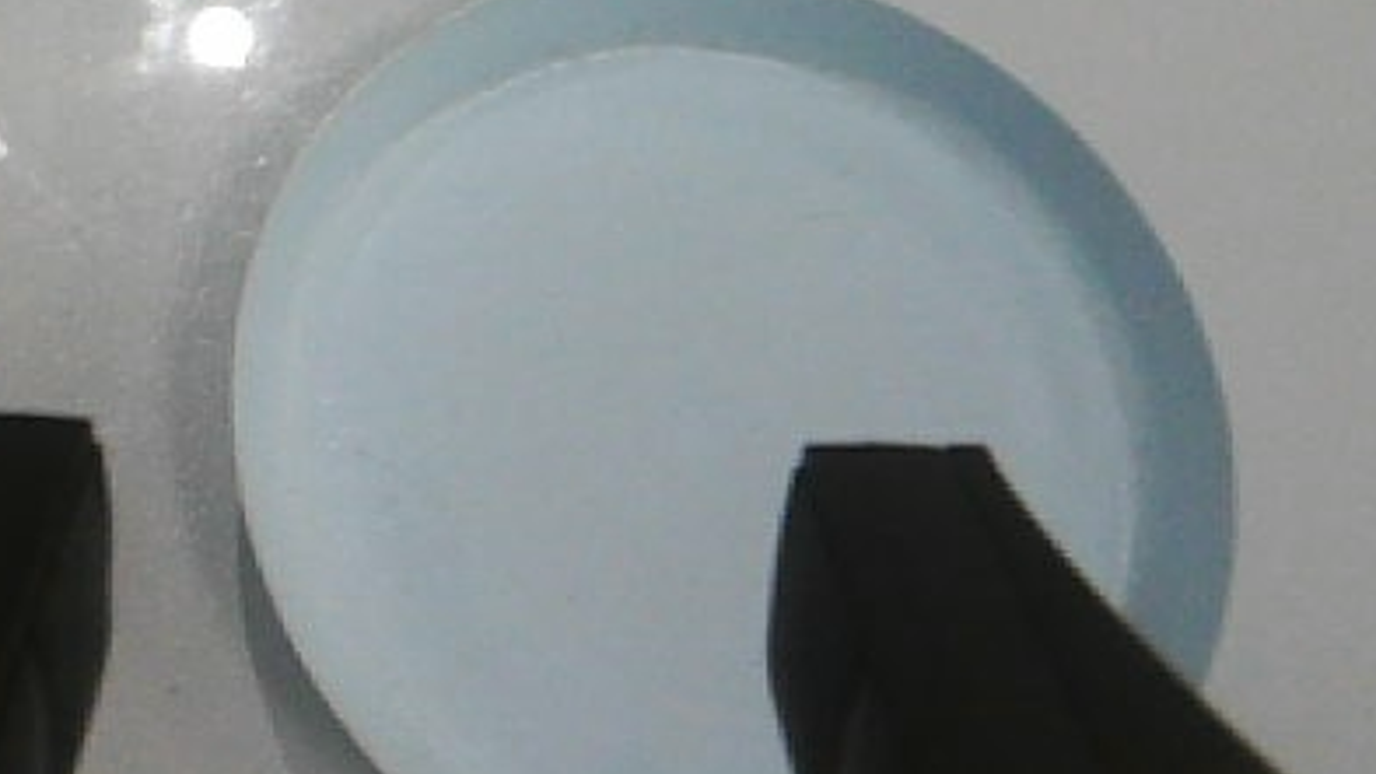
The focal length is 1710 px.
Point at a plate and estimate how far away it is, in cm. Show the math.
Pixel: (652, 229)
Opposite edges: (334, 703), (1088, 151)
Span in the image = √((1088 - 334)² + (703 - 151)²) = 934 px
Real span ≈ 18.4 cm
Distance = focal length · real span / span in the image = 1710 · 18.4 / 934 = 33.7 cm
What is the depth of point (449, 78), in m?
0.36
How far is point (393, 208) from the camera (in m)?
0.35
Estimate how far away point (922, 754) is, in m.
0.08
